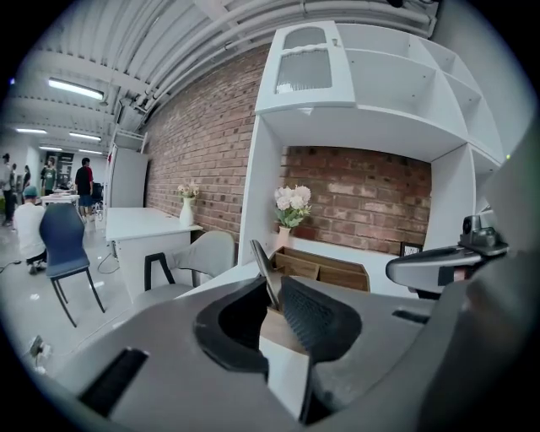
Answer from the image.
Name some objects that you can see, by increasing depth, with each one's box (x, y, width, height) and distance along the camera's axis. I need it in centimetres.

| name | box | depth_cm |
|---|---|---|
| wooden organizer box | [271, 247, 99, 45] | 25.5 |
| flower vase | [277, 226, 14, 22] | 50.3 |
| gray armchair | [133, 231, 102, 79] | 67.6 |
| flower vase | [179, 197, 15, 31] | 80.8 |

